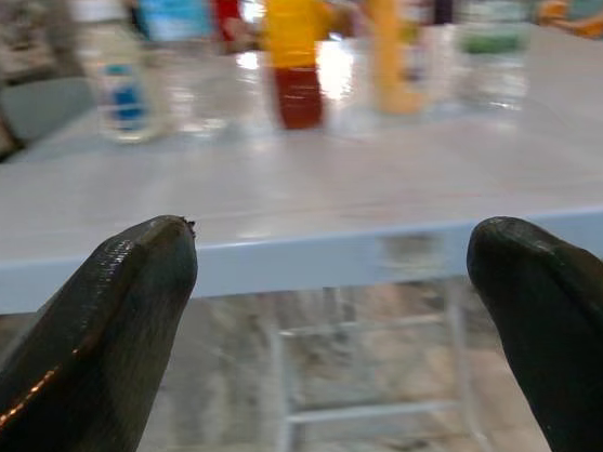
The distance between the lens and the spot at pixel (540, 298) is 3 inches.
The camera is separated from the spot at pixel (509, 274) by 3 inches.
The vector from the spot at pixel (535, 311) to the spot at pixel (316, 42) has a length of 14 inches.
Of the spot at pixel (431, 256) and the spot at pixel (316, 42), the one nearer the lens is the spot at pixel (431, 256).
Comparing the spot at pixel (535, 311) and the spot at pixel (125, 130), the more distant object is the spot at pixel (125, 130).
